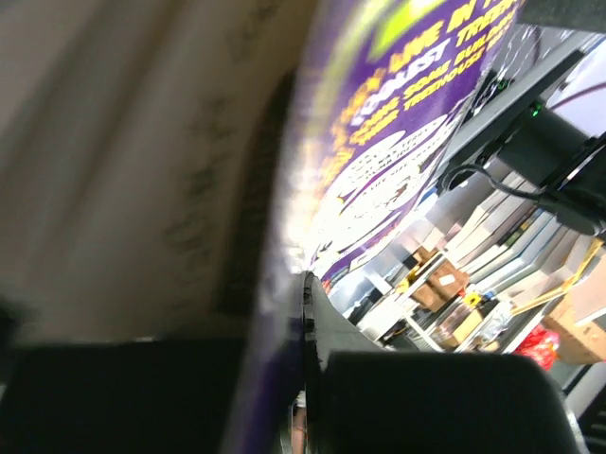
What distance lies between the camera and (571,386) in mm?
3433

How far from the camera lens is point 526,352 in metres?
3.33

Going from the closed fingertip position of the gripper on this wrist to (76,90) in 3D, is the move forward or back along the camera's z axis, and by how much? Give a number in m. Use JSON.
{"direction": "back", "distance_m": 0.092}

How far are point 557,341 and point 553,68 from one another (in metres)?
3.94

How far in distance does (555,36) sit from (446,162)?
0.371ft

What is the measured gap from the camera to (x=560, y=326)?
3.34m

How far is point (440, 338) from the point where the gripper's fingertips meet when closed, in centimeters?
352.8

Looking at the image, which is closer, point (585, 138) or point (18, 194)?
point (18, 194)

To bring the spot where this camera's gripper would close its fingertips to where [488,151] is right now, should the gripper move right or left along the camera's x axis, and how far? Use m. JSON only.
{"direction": "right", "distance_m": 0.182}

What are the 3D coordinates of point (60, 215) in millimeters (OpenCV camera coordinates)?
(-48, -3, 73)

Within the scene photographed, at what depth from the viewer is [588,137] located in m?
0.33

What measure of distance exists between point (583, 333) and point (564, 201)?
3.87 metres

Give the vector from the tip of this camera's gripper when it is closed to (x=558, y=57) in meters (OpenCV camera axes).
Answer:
(0.228, -0.174, 0.177)

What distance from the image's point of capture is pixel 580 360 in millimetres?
3444

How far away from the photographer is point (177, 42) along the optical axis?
0.06 metres

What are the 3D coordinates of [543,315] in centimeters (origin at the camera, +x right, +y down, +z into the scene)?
(222.9, 79.5, 341.4)

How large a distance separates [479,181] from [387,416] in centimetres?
65.5

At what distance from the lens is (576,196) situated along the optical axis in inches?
12.72

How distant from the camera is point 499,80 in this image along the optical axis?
24.4 cm

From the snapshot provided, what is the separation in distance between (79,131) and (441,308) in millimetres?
3682

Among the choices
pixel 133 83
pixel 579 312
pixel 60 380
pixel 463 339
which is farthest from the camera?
pixel 463 339

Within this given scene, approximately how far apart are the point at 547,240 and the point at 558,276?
7.0 cm

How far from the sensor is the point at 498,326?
335.7cm

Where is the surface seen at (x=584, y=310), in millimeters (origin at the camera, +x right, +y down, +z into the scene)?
(683, 196, 889)

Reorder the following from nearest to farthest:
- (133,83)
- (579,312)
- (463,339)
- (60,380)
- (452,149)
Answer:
(60,380) → (133,83) → (452,149) → (579,312) → (463,339)

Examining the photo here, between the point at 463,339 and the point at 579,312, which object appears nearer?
the point at 579,312
